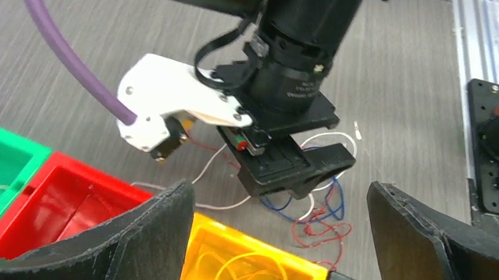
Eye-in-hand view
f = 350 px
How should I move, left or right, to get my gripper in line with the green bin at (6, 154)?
Left.
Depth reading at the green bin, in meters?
0.298 m.
